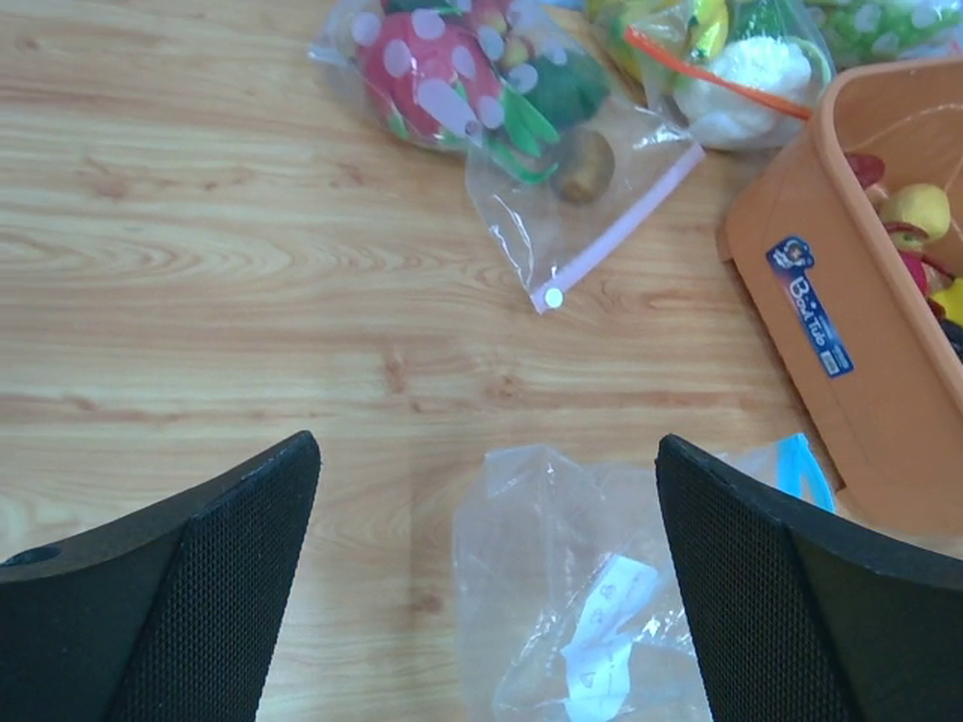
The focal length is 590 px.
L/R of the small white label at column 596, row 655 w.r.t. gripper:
Right
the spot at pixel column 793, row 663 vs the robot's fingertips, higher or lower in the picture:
Lower
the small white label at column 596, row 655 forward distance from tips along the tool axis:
1.0 cm
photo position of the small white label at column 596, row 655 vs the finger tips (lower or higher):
Lower
